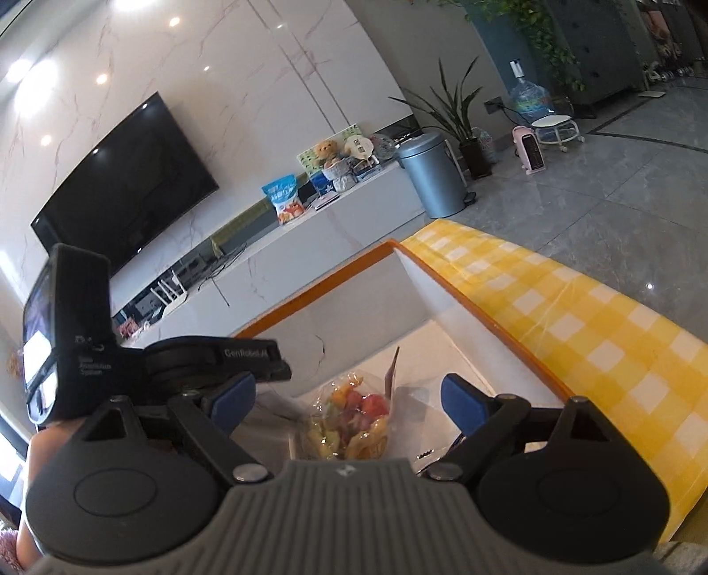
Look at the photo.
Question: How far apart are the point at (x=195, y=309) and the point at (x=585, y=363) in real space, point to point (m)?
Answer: About 1.72 m apart.

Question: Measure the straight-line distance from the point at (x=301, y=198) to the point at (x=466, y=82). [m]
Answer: Around 1.27 m, point to point.

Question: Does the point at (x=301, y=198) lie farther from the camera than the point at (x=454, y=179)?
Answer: Yes.

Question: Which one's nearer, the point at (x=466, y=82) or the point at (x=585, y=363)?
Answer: That would be the point at (x=585, y=363).

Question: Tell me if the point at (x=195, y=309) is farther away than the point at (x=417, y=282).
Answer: Yes.

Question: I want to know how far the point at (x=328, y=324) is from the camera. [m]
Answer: The depth is 0.35 m.

